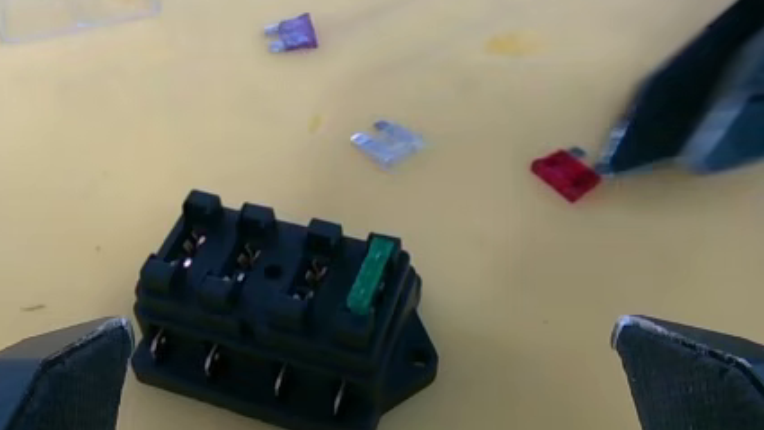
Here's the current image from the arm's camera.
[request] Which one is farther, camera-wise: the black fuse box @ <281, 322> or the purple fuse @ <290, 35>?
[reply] the purple fuse
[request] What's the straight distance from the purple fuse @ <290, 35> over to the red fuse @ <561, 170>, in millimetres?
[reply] 117 millimetres
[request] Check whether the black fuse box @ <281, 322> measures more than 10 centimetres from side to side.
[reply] no
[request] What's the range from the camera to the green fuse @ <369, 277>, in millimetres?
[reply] 156 millimetres
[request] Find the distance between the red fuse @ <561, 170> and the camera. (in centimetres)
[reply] 22 centimetres
